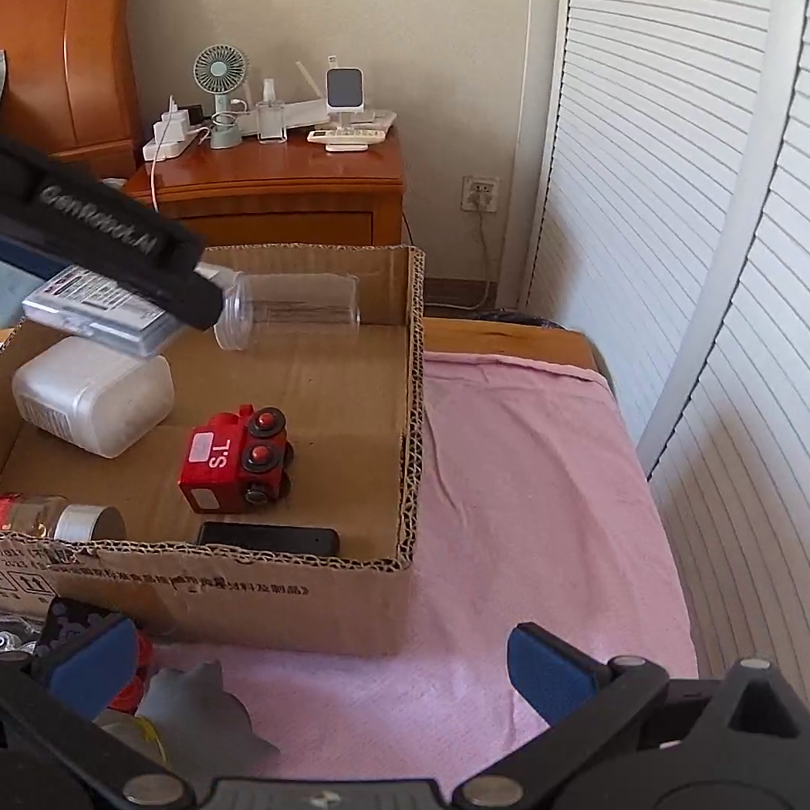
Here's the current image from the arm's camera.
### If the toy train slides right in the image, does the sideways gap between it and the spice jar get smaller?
No.

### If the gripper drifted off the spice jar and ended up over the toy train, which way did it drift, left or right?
Right.

